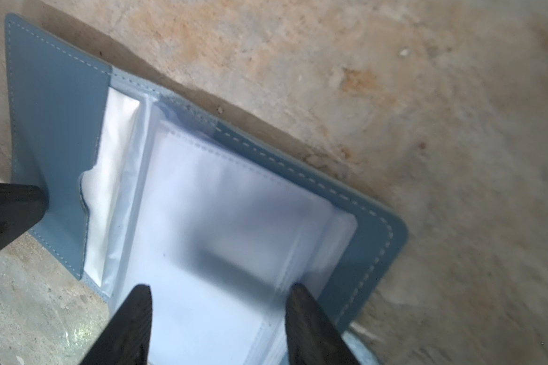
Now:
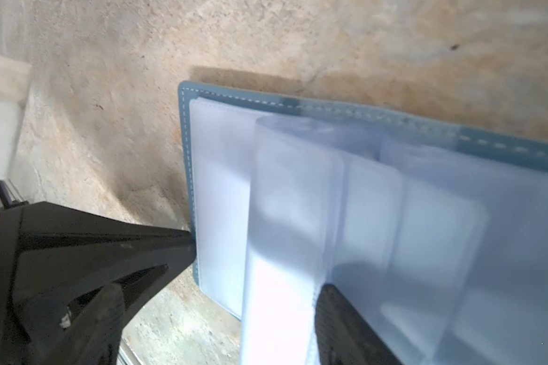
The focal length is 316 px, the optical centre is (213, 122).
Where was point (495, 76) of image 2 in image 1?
[234, 13]
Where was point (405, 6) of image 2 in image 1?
out of view
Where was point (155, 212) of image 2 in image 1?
out of view
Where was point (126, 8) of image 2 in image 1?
out of view
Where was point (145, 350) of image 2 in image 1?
out of view
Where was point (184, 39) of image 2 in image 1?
out of view
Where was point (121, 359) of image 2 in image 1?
out of view
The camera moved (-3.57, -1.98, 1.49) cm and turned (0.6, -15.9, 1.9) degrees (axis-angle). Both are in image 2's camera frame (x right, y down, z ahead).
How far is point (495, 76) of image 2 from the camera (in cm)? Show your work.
Same point in image 1: (234, 13)
Lens distortion: small, but non-square pixels can throw off triangulation
Depth by eye: about 7.5 cm
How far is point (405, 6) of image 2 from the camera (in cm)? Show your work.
Same point in image 1: out of view, so can't triangulate
Depth by eye: about 8.4 cm
